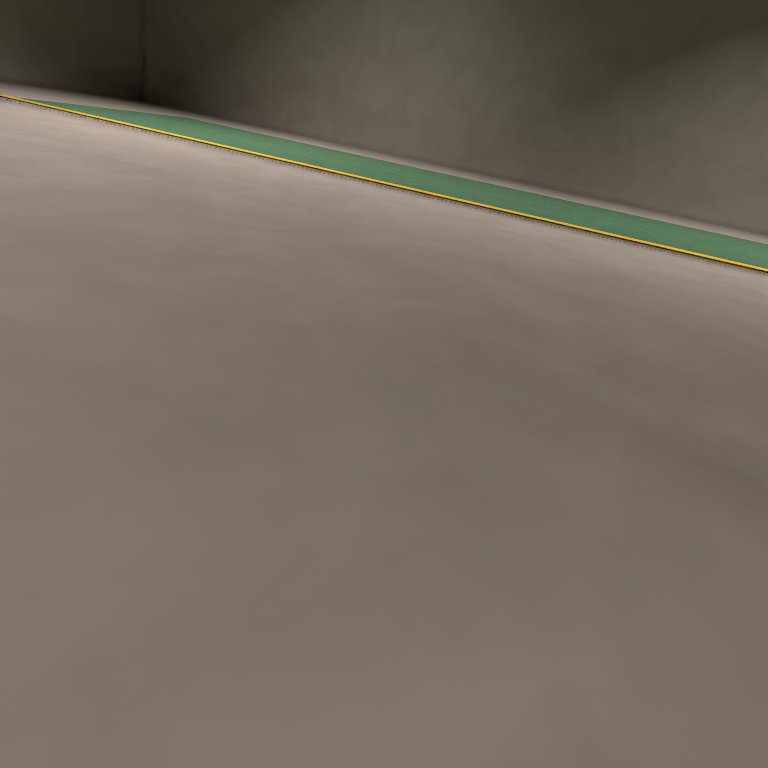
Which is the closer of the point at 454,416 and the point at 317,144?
the point at 454,416

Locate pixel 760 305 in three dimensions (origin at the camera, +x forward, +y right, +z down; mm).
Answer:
(1707, 1245, -260)

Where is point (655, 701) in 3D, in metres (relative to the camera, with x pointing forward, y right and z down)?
(0.344, 0.181, 0.211)

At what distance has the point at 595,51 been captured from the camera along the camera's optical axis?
530.1cm

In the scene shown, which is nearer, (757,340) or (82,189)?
(757,340)

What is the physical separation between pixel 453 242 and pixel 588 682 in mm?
1542

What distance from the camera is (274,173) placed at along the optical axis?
2540 millimetres

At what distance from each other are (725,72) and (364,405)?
20.697 ft

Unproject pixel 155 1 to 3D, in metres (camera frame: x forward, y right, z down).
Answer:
(6.637, -2.938, -4.918)

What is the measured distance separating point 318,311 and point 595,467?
518 mm

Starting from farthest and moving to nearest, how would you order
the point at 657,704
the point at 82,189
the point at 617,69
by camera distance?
the point at 617,69, the point at 82,189, the point at 657,704

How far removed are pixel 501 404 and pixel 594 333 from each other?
19.24 inches

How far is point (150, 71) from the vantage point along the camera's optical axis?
23.008 feet

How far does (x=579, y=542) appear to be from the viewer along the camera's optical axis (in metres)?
0.474

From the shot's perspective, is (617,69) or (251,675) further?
(617,69)

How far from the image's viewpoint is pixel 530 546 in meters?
0.457

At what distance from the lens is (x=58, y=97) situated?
4.720 metres

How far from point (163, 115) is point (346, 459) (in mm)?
5584

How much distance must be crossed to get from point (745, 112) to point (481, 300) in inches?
225.45

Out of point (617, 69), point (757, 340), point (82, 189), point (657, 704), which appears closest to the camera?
point (657, 704)

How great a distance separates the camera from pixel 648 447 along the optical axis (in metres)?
0.666

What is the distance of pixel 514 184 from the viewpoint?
5.362 meters

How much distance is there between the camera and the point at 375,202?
226.1cm
